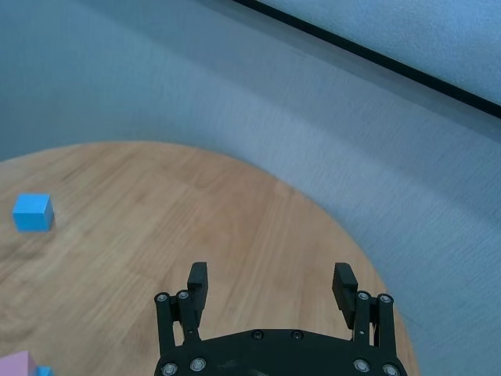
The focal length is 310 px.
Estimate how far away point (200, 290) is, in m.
0.146
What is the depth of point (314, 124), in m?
0.467
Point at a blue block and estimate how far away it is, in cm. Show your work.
Location: (32, 211)
Endpoints: (33, 193), (33, 231)
Apparent span = 231 - 193 = 38 px
Actual span: about 4.2 cm
Depth = focal length * actual span / apparent span = 310 * 4.2 / 38 = 34.3 cm
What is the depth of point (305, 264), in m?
0.416
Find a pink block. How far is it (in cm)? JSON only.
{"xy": [19, 363], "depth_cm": 20.6}
